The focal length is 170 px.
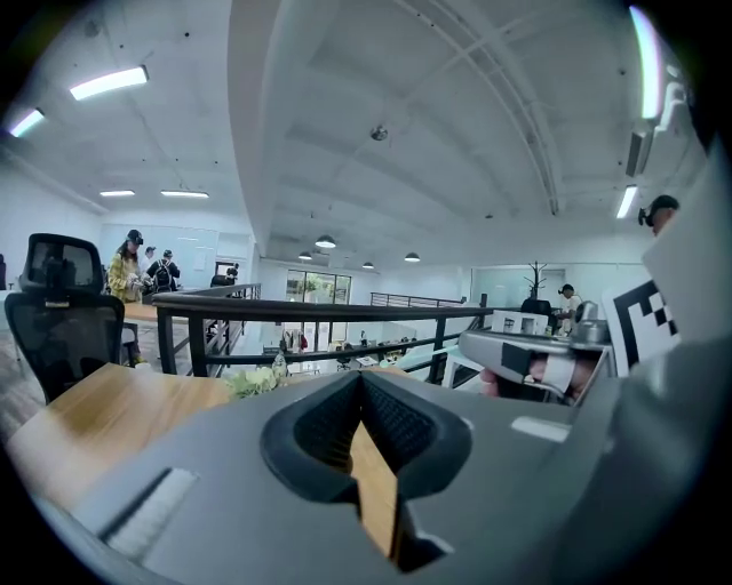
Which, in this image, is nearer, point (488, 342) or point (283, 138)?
point (488, 342)

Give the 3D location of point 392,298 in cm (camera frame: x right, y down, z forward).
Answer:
(128.0, 37.4, 739.4)

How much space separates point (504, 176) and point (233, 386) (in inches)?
193.71

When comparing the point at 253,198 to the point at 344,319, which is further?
the point at 253,198

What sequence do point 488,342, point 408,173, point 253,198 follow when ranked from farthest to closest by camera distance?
point 408,173 > point 253,198 > point 488,342

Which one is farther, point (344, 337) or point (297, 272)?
point (344, 337)

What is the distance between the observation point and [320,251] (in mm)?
6864

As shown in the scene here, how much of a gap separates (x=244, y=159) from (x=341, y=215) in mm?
4797

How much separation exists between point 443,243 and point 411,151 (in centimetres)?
434.4

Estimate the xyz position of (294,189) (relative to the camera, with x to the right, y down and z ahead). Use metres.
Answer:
(-1.920, -2.831, 4.219)

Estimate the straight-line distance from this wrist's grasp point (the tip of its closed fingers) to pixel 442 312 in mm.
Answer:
1218

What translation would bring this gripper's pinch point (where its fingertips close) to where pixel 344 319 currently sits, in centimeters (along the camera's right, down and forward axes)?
(-9.9, 8.9, 71.9)

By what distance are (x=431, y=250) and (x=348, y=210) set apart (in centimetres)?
367.1

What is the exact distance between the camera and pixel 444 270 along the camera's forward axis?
6.591 metres

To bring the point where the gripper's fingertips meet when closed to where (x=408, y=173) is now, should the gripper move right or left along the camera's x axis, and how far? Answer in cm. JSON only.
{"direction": "right", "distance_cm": 101.6}

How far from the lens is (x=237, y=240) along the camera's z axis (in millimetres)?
4504

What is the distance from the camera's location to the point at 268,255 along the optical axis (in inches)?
245.73

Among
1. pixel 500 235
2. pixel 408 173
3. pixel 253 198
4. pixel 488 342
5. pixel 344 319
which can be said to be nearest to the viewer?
pixel 488 342

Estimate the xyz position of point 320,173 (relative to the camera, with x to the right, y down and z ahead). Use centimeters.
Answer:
(-101.9, -281.7, 360.4)

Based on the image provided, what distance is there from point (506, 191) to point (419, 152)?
244.6cm

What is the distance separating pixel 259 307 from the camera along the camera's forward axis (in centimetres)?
62.5

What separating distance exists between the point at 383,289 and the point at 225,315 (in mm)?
7251

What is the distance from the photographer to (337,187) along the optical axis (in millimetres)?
4213

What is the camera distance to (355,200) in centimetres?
479.5

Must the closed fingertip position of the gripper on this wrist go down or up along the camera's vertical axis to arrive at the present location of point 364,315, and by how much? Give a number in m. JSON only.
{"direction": "down", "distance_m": 0.079}

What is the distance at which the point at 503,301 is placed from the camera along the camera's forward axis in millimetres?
5293

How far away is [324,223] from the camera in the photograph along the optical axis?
633.3cm
